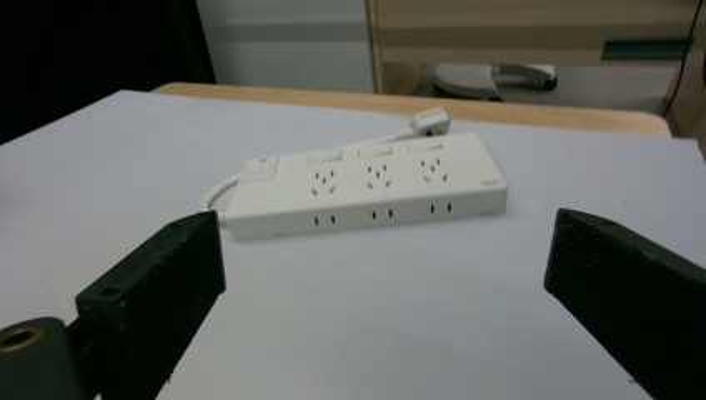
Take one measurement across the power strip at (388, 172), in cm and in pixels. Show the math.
Real size: about 24.9 cm
Edge pixels: (212, 192), (491, 161)
Apparent size = sqrt((491 - 212)^2 + (192 - 161)^2) = 281 px
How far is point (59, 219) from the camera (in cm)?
34.7
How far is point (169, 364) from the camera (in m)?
0.070
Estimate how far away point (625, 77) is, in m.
1.816
